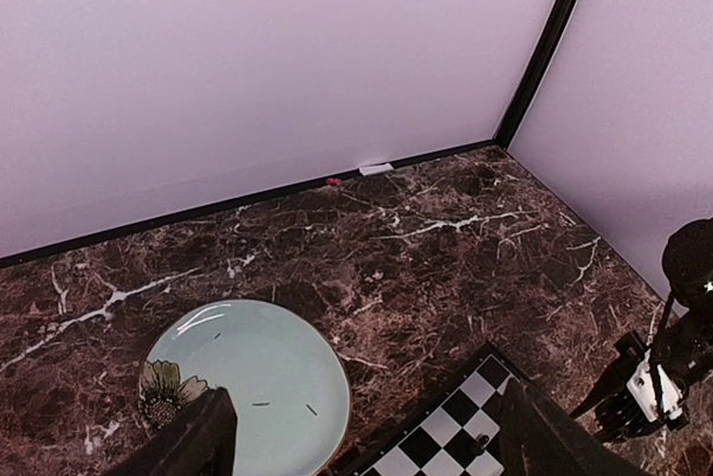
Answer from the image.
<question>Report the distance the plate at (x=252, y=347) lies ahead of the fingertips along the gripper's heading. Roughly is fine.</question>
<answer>22 cm</answer>
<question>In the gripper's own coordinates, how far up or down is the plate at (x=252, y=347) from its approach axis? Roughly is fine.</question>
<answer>20 cm down</answer>
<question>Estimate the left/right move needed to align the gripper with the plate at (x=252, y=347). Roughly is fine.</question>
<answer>11 cm left</answer>
